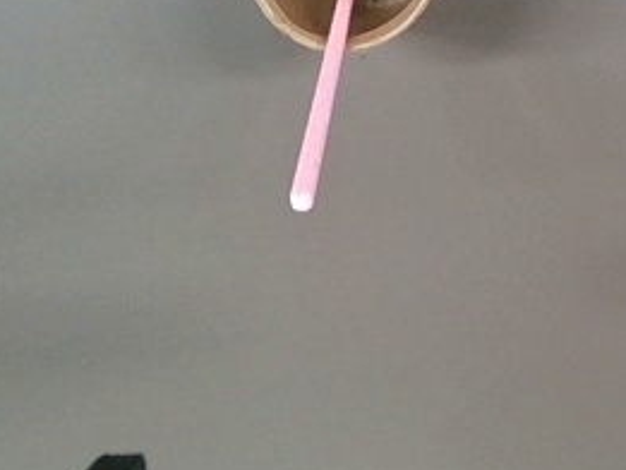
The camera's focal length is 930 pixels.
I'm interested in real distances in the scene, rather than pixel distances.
The direct distance between the point at (320, 413) and the point at (236, 65) works out to 8.5 in.
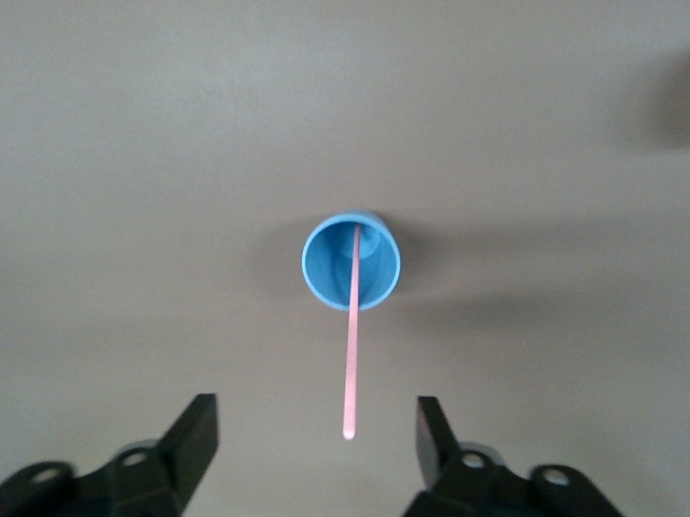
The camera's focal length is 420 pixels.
The direct distance between the point at (120, 180) and the point at (562, 348) works out to 20.1 in.
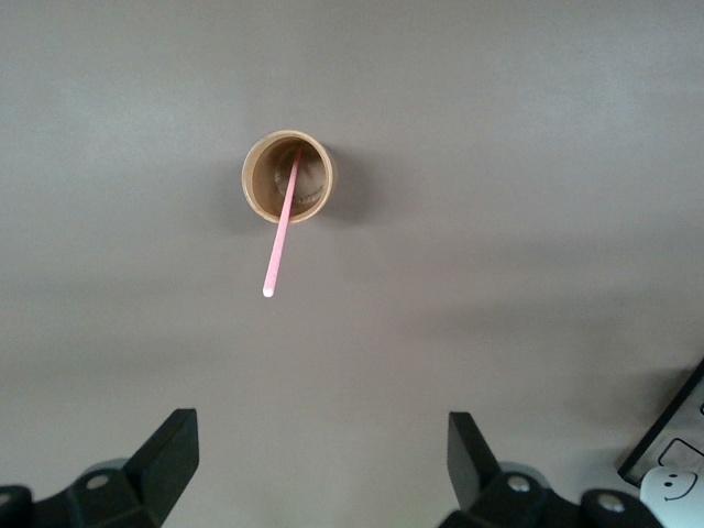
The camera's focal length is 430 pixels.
The direct distance between the point at (120, 68) and the point at (514, 264) works out to 20.1 in.
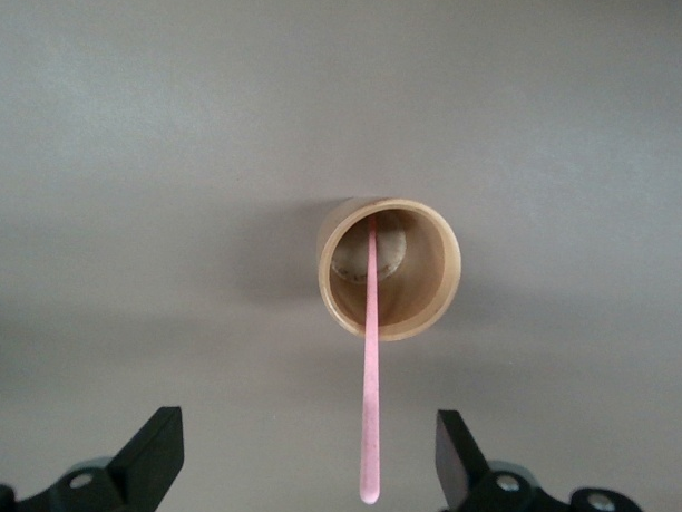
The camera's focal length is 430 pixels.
The direct distance between the point at (268, 187) and the point at (605, 231) works out to 11.8 in.
